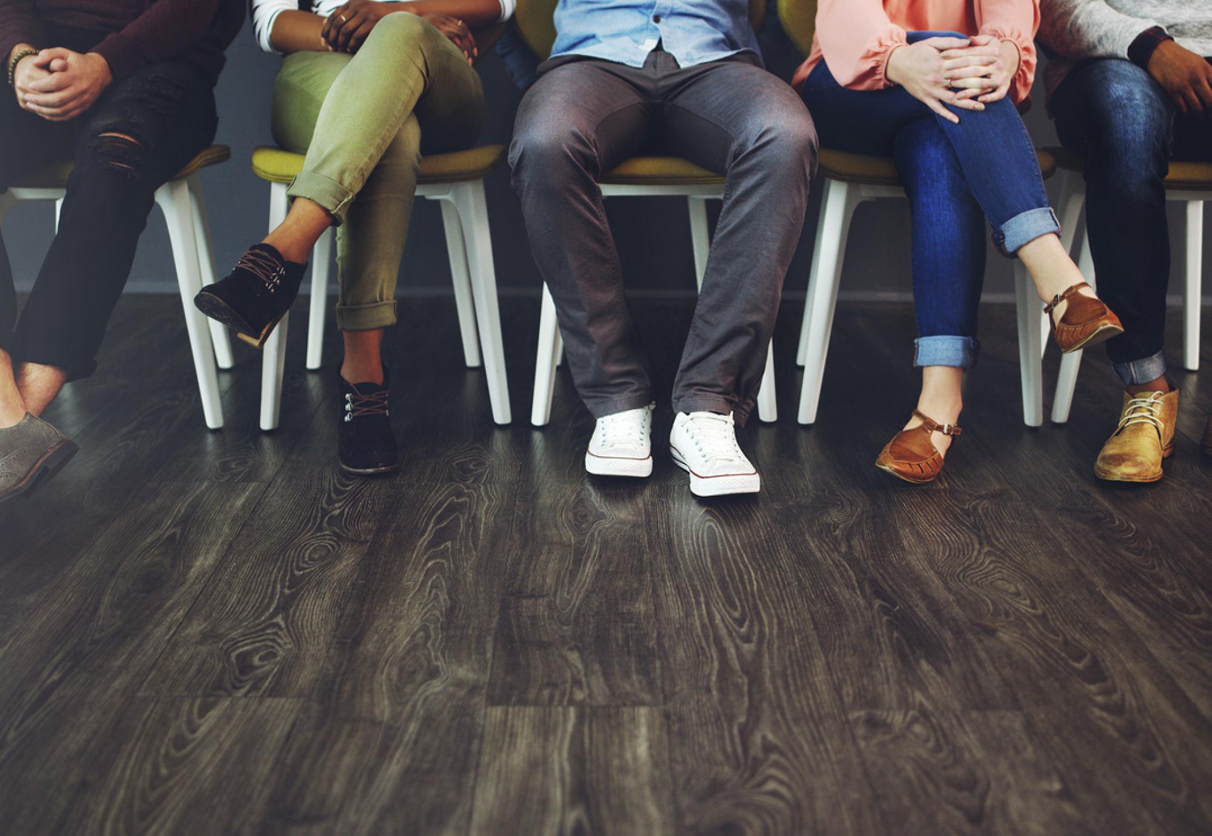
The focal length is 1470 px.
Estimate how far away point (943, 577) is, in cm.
204.9
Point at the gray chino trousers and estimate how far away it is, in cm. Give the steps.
Pixel: (742, 242)
Opposite edges: (651, 53), (683, 409)
Apparent size = √((683 − 651)² + (409 − 53)²) = 357 px
True size ≈ 57.5 cm
Distance from the camera = focal length × true size ÷ apparent size = 1470 × 57.5 ÷ 357 = 236.8 cm
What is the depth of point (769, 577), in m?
2.052
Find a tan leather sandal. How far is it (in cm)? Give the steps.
Pixel: (915, 451)
Opposite edges: (889, 472), (954, 424)
Apparent size = √((954 − 889)² + (472 − 424)²) = 81 px
True size ≈ 12.9 cm
Distance from the camera = focal length × true size ÷ apparent size = 1470 × 12.9 ÷ 81 = 234.1 cm
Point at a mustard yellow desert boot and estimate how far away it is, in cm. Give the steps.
Pixel: (1139, 438)
Opposite edges: (1114, 481), (1171, 389)
Apparent size = √((1171 − 1114)² + (481 − 389)²) = 108 px
True size ≈ 17.5 cm
Distance from the camera = focal length × true size ÷ apparent size = 1470 × 17.5 ÷ 108 = 238.2 cm
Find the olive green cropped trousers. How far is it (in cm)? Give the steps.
Pixel: (374, 145)
Opposite edges: (343, 329), (396, 12)
Apparent size = √((396 − 343)² + (329 − 12)²) = 321 px
True size ≈ 51.5 cm
Distance from the camera = focal length × true size ÷ apparent size = 1470 × 51.5 ÷ 321 = 235.8 cm
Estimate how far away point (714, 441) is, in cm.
232.4
